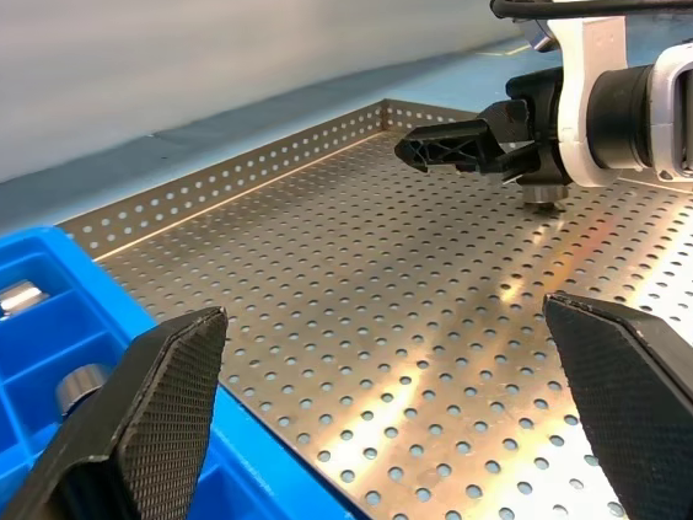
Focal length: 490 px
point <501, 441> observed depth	22 cm
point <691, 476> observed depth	6 cm
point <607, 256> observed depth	33 cm
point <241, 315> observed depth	31 cm
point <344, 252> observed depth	36 cm
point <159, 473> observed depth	7 cm
